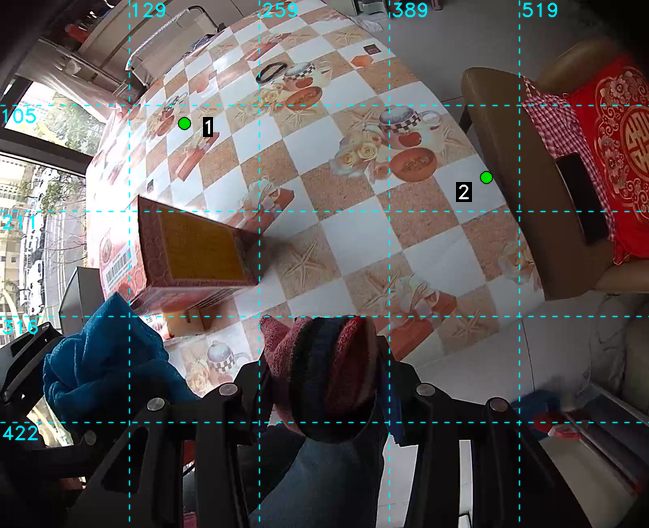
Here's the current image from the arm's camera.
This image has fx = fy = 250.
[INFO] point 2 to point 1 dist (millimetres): 471
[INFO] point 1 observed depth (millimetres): 330
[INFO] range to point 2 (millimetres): 212
